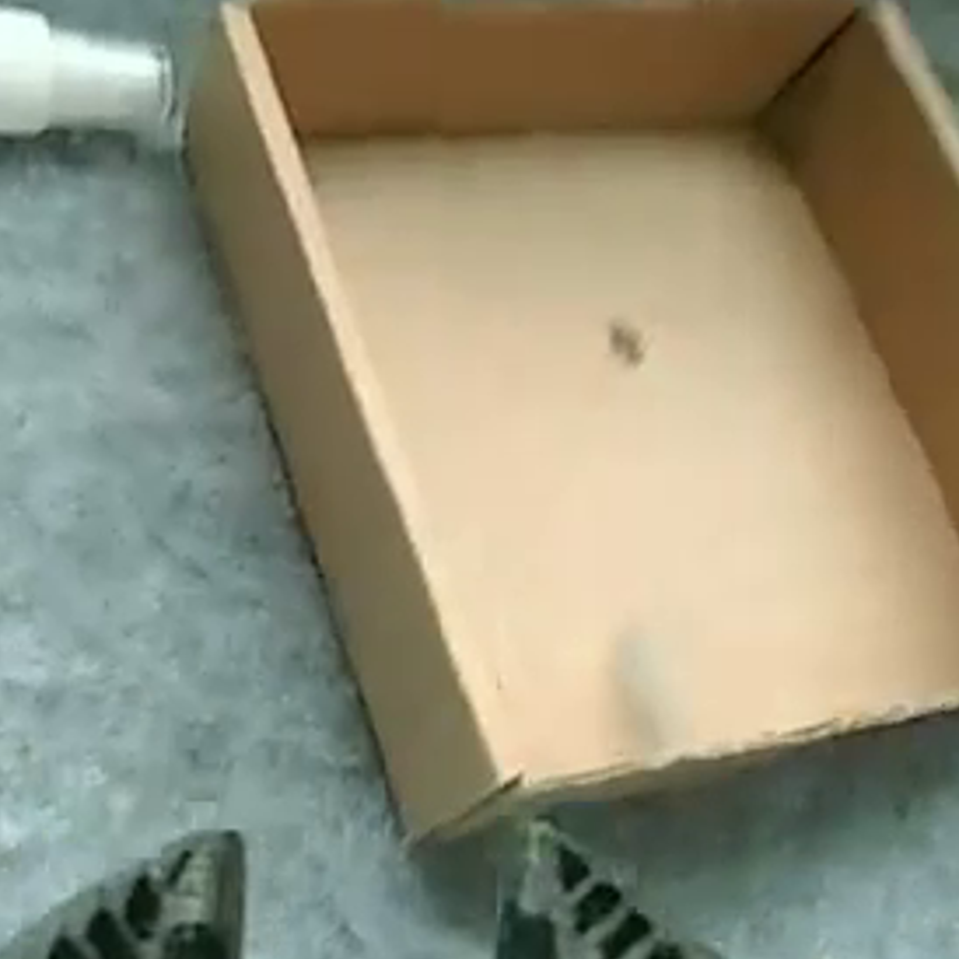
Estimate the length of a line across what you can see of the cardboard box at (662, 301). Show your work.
Real size ~ 15.4 cm
Endpoints: (564, 1), (806, 739)
Size in pixels = sqrt((806 - 564)**2 + (739 - 1)**2) = 777 px
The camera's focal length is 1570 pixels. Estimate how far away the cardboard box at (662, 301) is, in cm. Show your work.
Distance = focal length * real size / size in pixels = 1570 * 15.4 / 777 = 31.1 cm
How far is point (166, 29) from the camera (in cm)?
32.7
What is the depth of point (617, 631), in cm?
30.3
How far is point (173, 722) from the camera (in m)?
0.268
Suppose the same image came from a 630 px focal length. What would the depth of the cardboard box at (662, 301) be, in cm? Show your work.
Distance = focal length * real size / size in pixels = 630 * 15.4 / 777 = 12.5 cm
